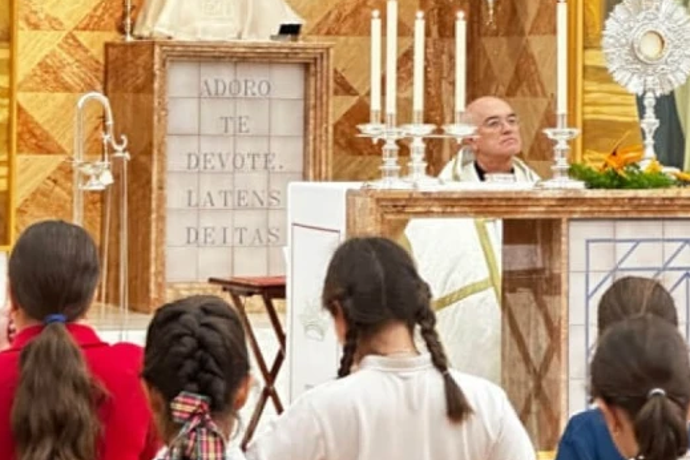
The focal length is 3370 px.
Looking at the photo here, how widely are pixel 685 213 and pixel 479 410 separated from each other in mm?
4661

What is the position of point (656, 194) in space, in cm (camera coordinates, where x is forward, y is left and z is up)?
(1160, -107, 12)

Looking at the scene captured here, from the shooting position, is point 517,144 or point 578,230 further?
point 517,144

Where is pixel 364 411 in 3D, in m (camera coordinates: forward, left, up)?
(7.03, -0.04, -0.38)

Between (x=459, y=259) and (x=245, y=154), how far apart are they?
29.6ft

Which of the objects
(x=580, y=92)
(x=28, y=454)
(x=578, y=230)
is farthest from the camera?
(x=580, y=92)

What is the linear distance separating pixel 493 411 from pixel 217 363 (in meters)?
1.29

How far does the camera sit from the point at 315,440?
23.1ft

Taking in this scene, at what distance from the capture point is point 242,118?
21189 millimetres

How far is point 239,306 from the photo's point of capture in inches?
628

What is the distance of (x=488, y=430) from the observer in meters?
7.11

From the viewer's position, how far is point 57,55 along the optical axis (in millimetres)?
21985

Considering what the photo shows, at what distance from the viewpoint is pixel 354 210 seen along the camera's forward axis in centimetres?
1159

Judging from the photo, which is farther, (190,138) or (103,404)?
(190,138)

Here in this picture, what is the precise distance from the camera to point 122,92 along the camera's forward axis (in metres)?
21.4

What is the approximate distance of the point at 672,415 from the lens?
229 inches

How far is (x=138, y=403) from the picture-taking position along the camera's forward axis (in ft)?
23.9

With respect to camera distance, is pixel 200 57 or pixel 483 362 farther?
pixel 200 57

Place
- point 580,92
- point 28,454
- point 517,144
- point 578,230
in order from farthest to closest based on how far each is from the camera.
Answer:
point 580,92
point 517,144
point 578,230
point 28,454

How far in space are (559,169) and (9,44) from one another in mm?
7444

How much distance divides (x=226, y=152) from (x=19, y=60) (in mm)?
1648

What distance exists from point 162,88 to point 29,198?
178 centimetres

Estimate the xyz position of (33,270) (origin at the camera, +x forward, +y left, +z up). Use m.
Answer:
(7.18, 0.66, -0.09)
